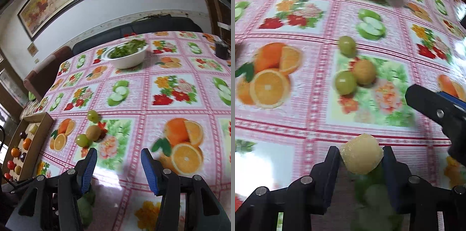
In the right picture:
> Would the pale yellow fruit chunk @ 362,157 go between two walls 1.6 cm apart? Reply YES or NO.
NO
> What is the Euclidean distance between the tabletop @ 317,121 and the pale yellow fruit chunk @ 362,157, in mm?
~53 mm
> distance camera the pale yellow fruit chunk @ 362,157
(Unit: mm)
~113 mm
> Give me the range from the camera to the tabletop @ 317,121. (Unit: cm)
~13.6 cm
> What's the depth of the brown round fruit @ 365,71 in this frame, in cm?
~15.1 cm
